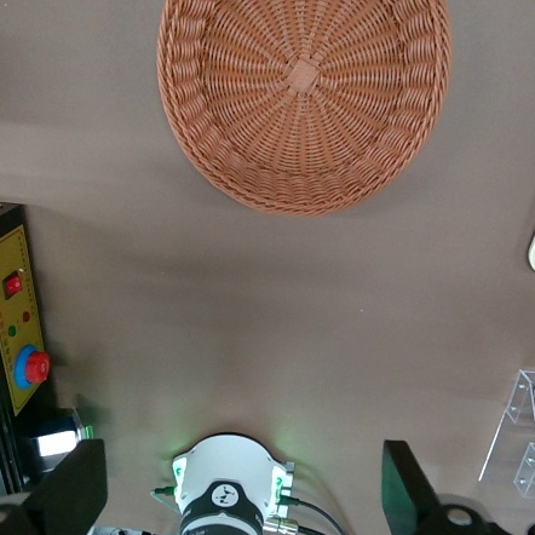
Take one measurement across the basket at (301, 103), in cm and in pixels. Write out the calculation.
Actual size: about 28.5 cm
Edges: (165, 107), (441, 107)
Size in pixels = 441 - 165 = 276 px
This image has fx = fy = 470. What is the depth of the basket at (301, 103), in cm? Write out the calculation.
Depth = focal length * actual size / size in pixels = 470 * 28.5 / 276 = 48.5 cm
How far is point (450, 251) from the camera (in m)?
0.61
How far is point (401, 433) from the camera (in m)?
0.76
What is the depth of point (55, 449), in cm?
68.3
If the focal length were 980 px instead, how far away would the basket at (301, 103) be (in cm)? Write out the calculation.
Depth = focal length * actual size / size in pixels = 980 * 28.5 / 276 = 101.2 cm
